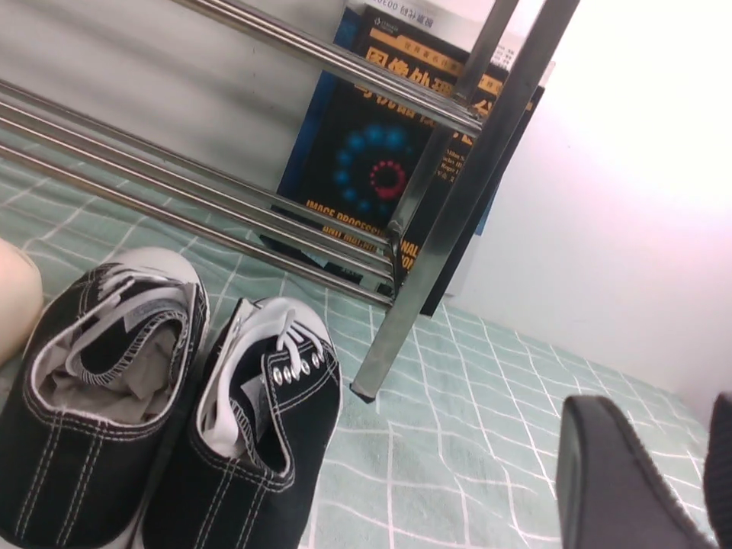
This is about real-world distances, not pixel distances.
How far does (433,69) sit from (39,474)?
0.579m

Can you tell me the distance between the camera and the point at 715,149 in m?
0.856

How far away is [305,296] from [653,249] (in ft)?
1.592

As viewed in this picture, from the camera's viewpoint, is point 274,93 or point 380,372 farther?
point 274,93

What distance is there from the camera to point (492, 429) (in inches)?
24.08

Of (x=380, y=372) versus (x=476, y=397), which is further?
(x=476, y=397)

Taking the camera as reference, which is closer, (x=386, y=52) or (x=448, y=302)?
(x=386, y=52)

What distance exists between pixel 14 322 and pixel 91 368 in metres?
0.101

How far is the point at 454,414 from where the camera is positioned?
605 millimetres

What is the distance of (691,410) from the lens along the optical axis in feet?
3.008

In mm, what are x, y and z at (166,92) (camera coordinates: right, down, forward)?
(-218, -199, 772)

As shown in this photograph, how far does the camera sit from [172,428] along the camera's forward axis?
33.3 centimetres

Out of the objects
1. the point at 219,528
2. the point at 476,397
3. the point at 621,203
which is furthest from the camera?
the point at 621,203

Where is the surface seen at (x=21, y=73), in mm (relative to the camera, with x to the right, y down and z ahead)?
(-370, -216, 763)

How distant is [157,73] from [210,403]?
54.2cm

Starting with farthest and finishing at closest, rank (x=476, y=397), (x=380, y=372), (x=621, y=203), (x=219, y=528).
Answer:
1. (x=621, y=203)
2. (x=476, y=397)
3. (x=380, y=372)
4. (x=219, y=528)

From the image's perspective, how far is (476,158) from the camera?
1.622 ft

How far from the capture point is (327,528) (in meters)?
0.398

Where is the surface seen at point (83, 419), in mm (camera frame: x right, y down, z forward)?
(-107, 55, 266)

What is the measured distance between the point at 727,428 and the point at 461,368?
24.43 inches

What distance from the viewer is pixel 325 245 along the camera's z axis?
66.9cm

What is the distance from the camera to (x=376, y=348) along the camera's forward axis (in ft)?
1.796

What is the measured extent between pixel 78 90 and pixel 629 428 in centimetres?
79.0
